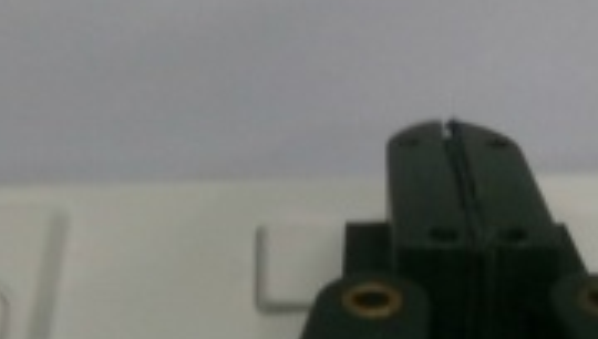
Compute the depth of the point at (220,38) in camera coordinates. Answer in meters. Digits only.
0.167

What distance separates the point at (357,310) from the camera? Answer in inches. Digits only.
2.7

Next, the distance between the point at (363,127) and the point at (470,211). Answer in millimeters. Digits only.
75

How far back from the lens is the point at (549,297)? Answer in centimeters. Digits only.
7.0

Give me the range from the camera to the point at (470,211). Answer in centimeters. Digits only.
8.0

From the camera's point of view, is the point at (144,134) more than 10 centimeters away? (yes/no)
Yes

